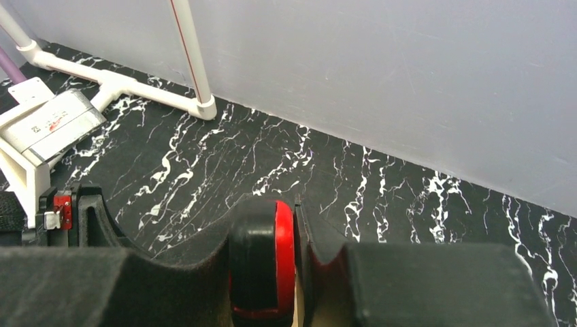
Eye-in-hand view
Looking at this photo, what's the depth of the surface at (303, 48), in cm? 44.2cm.
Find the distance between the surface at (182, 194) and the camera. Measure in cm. 48.3cm.
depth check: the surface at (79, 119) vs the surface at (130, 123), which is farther The surface at (130, 123).
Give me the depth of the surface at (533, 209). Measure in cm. 51.4cm.
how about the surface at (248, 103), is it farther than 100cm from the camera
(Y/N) N.
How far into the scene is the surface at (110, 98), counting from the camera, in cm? 55.2cm.
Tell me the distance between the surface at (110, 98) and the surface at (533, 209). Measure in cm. 79.5cm.
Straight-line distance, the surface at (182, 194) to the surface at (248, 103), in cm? 21.8cm.
